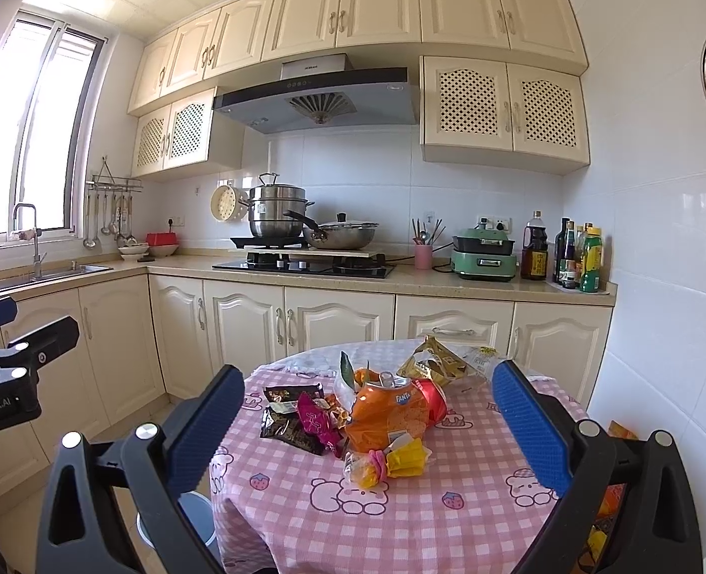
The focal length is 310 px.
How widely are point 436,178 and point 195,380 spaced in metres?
1.595

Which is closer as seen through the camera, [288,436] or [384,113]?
[288,436]

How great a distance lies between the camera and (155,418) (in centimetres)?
132.4

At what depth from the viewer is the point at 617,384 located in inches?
29.14

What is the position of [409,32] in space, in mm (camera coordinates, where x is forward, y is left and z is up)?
(966, -224, 1071)

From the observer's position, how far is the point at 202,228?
6.169 ft

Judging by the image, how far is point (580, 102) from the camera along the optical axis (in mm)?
926

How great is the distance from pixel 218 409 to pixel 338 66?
1.445 m

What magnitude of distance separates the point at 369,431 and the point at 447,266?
4.104 feet

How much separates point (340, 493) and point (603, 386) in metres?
1.107

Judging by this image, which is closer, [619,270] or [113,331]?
[619,270]

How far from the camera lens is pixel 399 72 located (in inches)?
37.69

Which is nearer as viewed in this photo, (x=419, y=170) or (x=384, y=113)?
(x=384, y=113)

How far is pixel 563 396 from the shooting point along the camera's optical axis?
16.55 inches

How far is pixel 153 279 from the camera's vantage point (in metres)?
1.337

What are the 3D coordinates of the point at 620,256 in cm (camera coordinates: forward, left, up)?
(80.2, -95.6, 10.3)

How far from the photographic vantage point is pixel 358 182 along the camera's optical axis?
1569mm

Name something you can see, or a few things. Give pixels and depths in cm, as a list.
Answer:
- stacked steel steamer pot [276,211]: 136.7 cm
- green electric cooker [484,259]: 105.2 cm
- black hob [306,266]: 121.6 cm
- grey extractor hood [316,95]: 117.7 cm
- lidded wok [341,234]: 124.4 cm
- pink utensil cup [422,256]: 139.7 cm
